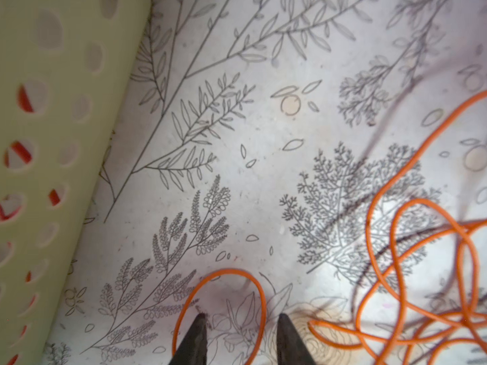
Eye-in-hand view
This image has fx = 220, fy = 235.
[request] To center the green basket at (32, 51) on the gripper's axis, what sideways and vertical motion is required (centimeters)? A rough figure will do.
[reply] left by 5, then up by 9
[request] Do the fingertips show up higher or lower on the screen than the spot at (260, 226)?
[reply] lower
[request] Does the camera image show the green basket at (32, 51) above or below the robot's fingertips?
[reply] above
